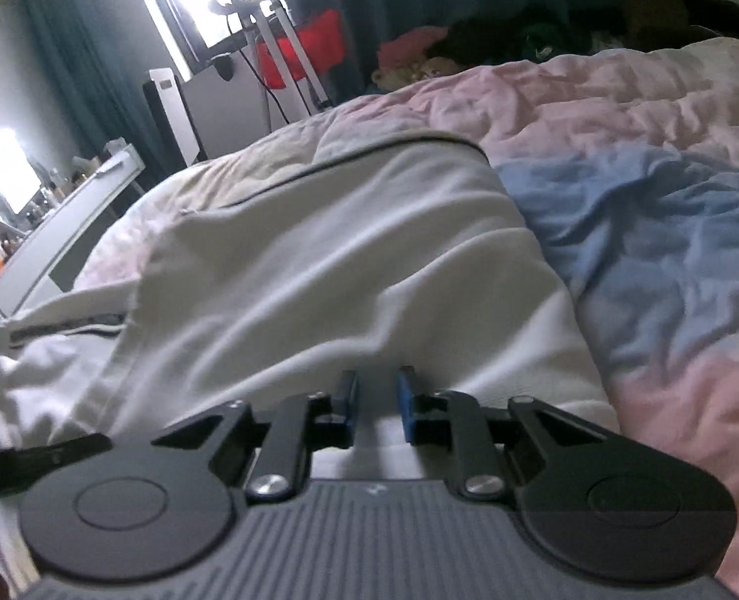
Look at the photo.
Which has more distance from the camera: the point at (433,88) or the bed at (669,222)?
Answer: Looks like the point at (433,88).
Depth to the point at (508,172), please. Report lengths in centimetres.
Answer: Close to 27.5 centimetres.
Which object, the point at (655,354) or the point at (447,103), has more distance to the camera?
Answer: The point at (447,103) is the more distant one.
Please tell me the depth of the point at (157,388) as seen from the camera. Report lengths in centimetres.
Answer: About 16.8 centimetres.
Looking at this photo, what's the depth of the point at (516,333)? Report lengths in centimetres.
Answer: About 13.6 centimetres.
How far back from the lens is the point at (129,64)? Report lengths in centimetres.
Answer: 128.1 centimetres from the camera.
